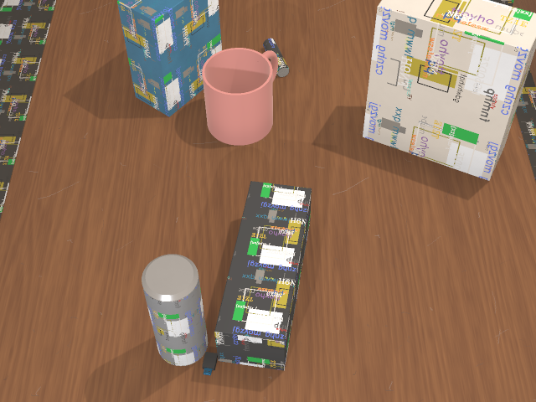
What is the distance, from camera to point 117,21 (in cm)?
119.1

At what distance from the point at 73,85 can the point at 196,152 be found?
8.58 inches

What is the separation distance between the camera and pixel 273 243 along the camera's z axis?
0.852 meters

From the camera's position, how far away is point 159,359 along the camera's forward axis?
32.92 inches

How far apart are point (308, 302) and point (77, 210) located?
12.01 inches

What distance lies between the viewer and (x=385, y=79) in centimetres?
94.4

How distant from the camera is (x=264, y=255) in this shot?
2.762 ft

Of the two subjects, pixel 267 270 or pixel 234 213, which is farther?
pixel 234 213

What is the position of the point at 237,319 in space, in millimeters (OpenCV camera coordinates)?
(-30, 118, 793)

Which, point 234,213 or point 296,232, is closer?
point 296,232

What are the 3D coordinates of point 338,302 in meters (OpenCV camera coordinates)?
(0.078, 0.112, 0.877)

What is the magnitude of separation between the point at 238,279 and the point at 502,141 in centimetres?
35.7

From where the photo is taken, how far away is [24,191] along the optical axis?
3.229 feet

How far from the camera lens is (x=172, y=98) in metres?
1.047

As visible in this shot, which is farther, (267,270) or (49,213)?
(49,213)

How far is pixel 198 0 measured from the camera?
0.988 m

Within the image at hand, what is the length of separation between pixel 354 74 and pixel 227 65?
191mm
